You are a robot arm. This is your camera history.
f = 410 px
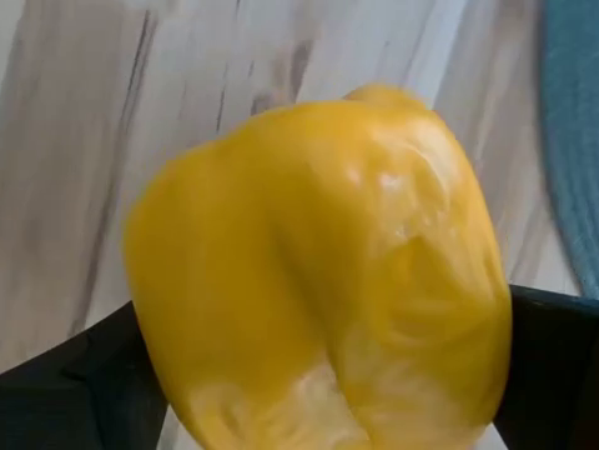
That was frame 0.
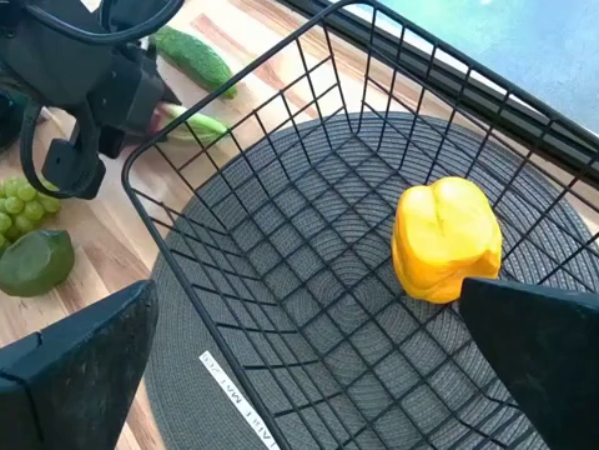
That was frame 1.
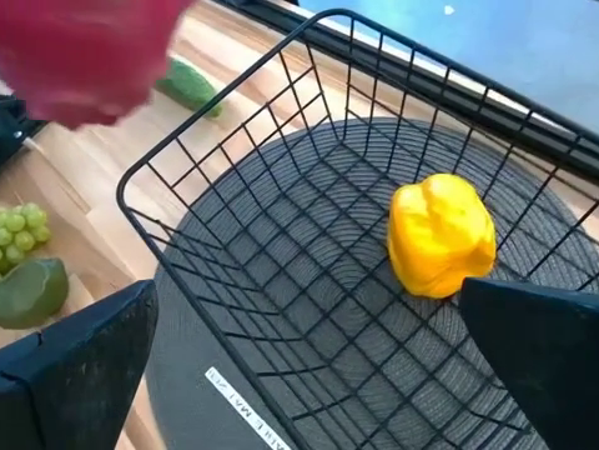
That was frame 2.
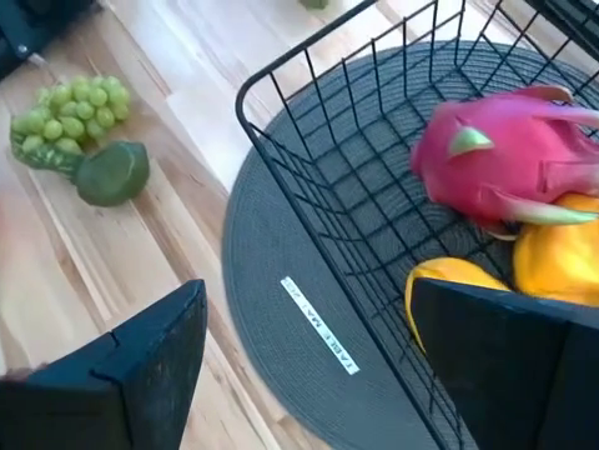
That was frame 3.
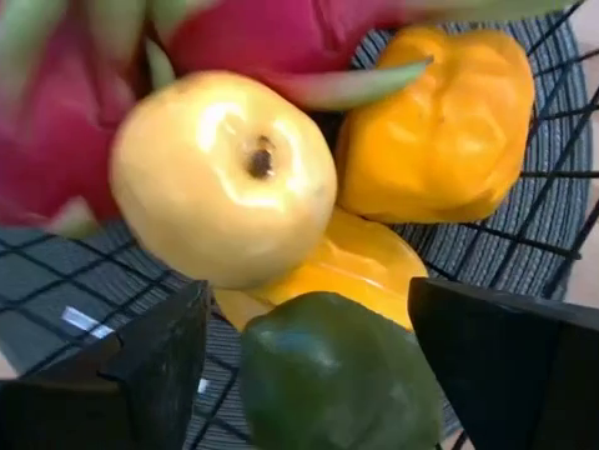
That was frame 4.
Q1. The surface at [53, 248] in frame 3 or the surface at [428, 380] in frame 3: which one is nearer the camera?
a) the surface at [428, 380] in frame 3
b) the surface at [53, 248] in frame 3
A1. a

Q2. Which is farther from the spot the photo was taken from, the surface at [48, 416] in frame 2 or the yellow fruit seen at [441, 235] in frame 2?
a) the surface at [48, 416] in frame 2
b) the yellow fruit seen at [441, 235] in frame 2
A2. b

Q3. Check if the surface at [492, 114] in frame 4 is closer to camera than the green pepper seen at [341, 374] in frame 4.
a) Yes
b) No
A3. b

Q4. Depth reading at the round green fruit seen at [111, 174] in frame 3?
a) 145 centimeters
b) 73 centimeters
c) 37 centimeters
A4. c

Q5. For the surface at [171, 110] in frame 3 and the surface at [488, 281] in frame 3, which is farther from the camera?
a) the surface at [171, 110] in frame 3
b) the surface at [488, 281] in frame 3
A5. a

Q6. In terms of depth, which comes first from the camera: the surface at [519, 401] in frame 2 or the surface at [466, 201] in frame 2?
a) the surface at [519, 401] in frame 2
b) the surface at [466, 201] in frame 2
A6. a

